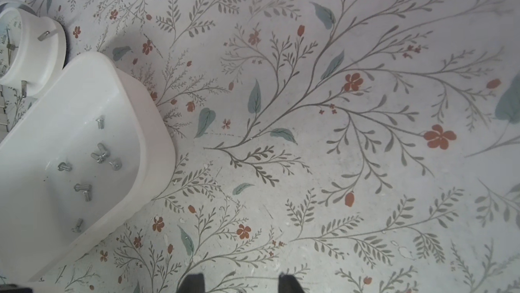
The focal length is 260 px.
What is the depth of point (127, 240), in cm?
31.0
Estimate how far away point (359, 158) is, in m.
0.218
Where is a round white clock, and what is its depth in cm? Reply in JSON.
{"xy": [23, 53], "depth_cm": 33.8}
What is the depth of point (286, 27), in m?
0.254
